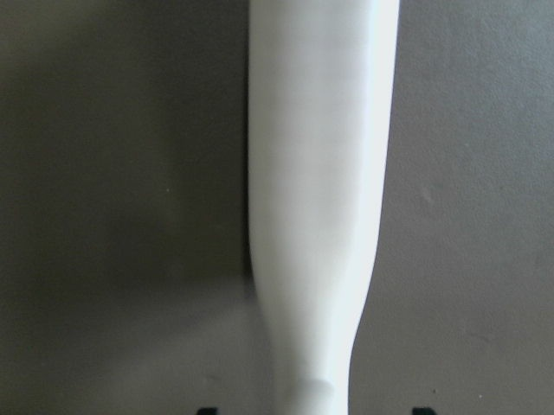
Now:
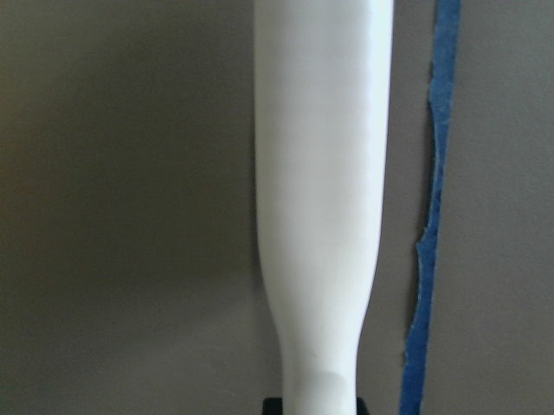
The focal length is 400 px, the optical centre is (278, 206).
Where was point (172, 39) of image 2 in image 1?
out of view
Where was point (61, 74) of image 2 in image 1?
out of view
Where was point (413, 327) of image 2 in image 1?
out of view
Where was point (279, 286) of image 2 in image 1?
moved
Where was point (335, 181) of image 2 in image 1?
moved
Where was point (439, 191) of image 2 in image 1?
out of view
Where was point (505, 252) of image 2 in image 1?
out of view
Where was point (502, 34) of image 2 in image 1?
out of view
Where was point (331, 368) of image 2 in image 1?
moved
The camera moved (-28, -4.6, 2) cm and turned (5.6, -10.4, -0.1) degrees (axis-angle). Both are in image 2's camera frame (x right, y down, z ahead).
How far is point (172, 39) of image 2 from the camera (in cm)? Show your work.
Same point in image 1: out of view, so can't triangulate
Estimated depth ≈ 19.3 cm
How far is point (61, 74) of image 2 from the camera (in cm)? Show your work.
Same point in image 1: out of view, so can't triangulate
Estimated depth ≈ 20.4 cm
